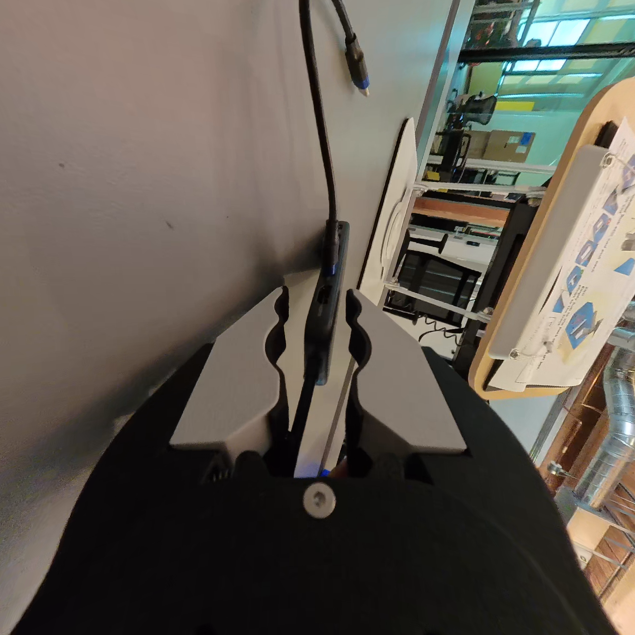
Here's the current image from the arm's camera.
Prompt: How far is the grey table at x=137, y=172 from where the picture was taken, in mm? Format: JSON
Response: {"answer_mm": 69}

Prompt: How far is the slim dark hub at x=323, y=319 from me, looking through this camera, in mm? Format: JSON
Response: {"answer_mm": 127}

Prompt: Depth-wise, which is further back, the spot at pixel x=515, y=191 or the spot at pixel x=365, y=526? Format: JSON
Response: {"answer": "spot at pixel x=515, y=191"}

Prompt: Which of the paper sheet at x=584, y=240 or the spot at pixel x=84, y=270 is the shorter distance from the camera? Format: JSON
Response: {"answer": "spot at pixel x=84, y=270"}

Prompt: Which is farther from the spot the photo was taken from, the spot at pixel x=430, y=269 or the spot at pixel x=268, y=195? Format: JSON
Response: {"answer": "spot at pixel x=430, y=269"}

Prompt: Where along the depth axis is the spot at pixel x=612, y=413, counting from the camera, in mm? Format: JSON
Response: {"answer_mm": 2499}

